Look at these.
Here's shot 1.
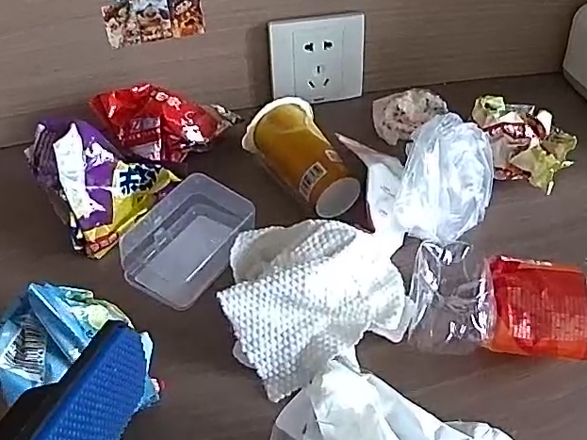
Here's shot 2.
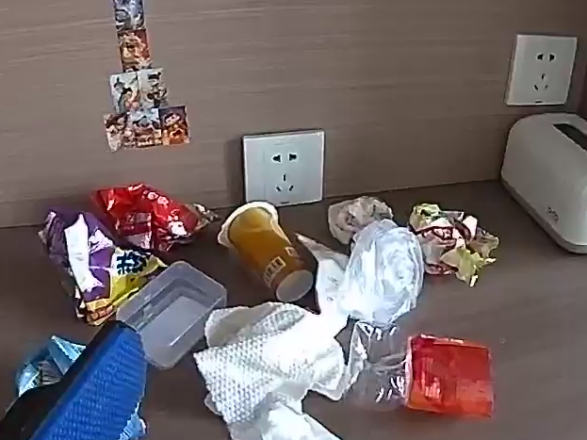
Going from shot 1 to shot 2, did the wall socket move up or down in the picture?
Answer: Down
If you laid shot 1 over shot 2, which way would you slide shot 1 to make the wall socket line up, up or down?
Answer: Down
